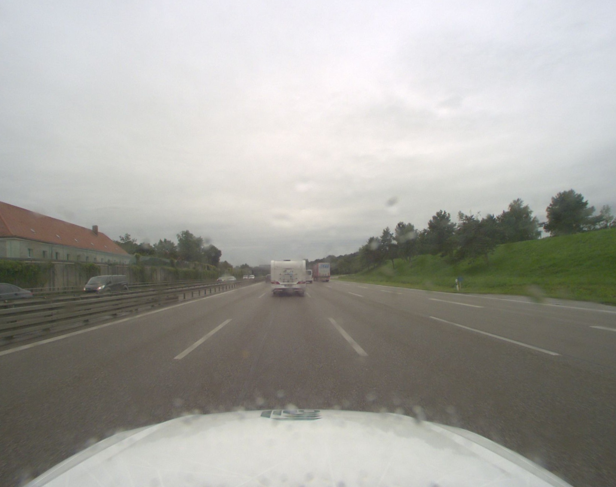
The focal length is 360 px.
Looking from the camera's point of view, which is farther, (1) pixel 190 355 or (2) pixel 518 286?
(2) pixel 518 286

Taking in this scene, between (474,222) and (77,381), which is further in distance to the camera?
(474,222)

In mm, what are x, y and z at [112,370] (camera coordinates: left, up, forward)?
(3200, -2034, 5562)

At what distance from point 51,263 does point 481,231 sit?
5293 centimetres

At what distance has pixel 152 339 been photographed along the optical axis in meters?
8.25

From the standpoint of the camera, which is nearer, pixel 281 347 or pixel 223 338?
pixel 281 347

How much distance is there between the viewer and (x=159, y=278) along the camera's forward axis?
7640 centimetres

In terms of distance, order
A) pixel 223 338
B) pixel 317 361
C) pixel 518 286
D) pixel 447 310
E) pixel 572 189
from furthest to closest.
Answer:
1. pixel 572 189
2. pixel 518 286
3. pixel 447 310
4. pixel 223 338
5. pixel 317 361

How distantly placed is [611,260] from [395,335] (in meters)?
31.5

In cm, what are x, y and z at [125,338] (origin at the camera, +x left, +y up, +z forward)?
(452, -229, 851)

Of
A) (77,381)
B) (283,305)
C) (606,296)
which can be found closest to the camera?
(77,381)

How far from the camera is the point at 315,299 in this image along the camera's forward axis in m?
21.6

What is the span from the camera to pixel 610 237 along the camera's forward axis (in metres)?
37.8

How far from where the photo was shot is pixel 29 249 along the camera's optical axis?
42713 millimetres

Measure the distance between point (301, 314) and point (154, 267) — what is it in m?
66.3

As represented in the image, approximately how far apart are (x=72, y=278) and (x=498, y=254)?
58.5 metres

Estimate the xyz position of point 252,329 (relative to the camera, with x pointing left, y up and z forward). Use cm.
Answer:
(161, -240, 999)

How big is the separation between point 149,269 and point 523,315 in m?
69.1

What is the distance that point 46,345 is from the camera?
757 centimetres

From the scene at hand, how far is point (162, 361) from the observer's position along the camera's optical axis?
6071 mm

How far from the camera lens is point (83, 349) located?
279 inches

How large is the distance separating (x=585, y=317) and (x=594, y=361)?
24.9ft

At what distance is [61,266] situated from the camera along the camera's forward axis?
43092 mm
